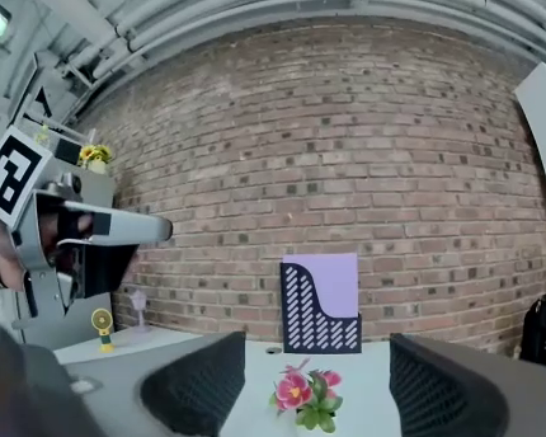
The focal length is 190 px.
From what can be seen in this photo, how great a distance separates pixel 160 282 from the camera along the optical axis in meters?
0.847

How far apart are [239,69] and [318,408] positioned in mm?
1348

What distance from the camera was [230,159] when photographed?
0.838 meters

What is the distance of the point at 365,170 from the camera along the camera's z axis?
2.176ft

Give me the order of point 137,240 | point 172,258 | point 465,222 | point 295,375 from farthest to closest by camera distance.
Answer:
point 172,258
point 465,222
point 295,375
point 137,240

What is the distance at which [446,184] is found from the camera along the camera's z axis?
1.839ft

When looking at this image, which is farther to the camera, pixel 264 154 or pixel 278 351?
pixel 264 154

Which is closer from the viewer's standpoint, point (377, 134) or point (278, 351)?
point (278, 351)

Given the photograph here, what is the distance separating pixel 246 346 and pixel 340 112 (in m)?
1.004

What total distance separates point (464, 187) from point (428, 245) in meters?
0.303

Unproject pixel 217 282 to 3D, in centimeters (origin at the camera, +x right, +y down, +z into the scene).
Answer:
(-23.0, 25.4, 75.7)

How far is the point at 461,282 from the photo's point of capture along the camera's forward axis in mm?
479

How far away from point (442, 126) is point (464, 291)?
703mm

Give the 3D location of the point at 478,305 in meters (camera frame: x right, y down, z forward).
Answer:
(0.784, 0.324, 0.435)

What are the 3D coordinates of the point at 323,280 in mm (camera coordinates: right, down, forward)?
(152, 190, 558)

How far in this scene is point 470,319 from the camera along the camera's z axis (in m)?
0.435

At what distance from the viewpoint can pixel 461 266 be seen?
490 mm

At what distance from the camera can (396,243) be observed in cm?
58.4

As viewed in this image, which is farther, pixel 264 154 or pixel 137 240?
pixel 264 154

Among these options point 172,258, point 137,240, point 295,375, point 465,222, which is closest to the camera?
point 137,240

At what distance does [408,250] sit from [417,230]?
0.276 ft

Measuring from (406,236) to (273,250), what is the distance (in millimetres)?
496

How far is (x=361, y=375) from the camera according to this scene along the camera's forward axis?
1.215ft
